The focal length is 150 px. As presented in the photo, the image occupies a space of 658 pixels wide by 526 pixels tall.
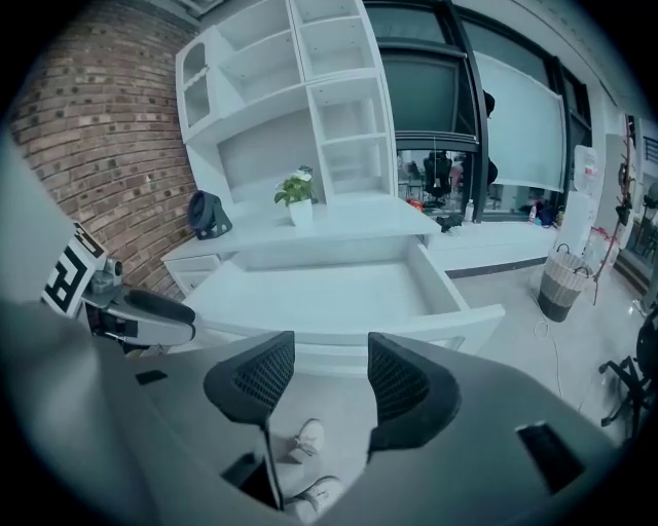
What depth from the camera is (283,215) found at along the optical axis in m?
0.607

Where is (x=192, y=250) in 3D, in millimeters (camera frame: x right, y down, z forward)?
(-513, -32, 471)

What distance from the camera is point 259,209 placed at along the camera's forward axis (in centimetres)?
90.9

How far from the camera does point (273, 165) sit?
2.769 ft

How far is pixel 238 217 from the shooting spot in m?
0.815

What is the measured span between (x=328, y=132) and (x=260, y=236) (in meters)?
0.731

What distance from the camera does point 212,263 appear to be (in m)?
0.431

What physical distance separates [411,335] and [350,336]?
0.068 metres

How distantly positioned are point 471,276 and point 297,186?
1457mm

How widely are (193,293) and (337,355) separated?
37.2 centimetres

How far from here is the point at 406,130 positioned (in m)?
0.881

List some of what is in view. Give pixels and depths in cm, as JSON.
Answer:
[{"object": "drawer", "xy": [319, 292], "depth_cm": 37.5}]

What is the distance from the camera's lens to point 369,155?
0.770 m

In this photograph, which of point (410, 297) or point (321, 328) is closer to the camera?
point (321, 328)

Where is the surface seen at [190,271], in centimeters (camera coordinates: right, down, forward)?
(-52.7, 4.9, 47.3)

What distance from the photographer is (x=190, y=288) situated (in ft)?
1.672

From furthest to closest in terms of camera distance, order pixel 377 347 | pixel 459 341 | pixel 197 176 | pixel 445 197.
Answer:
pixel 445 197, pixel 197 176, pixel 459 341, pixel 377 347

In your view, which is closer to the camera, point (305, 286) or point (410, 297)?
point (410, 297)
